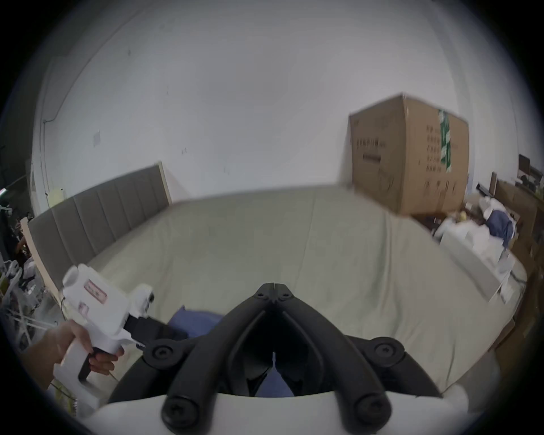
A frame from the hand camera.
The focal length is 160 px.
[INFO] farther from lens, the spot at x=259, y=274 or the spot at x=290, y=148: the spot at x=290, y=148
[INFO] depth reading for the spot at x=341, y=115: 90.4 cm
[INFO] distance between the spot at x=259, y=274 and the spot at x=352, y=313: 23.0 cm
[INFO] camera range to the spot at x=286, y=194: 96.4 cm
